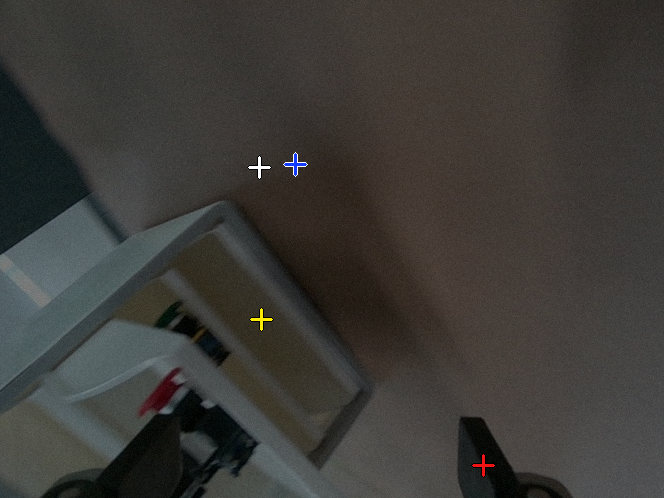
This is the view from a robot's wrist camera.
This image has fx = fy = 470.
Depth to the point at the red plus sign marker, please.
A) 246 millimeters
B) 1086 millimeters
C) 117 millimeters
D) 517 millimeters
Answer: C)
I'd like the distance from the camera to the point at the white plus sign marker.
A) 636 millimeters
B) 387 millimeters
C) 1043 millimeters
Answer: B)
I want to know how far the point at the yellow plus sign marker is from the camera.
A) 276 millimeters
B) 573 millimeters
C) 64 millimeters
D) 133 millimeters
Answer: B)
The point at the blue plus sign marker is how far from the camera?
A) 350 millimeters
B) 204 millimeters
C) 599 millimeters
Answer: A)
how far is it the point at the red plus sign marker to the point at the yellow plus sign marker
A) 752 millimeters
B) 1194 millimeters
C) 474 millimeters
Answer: C)
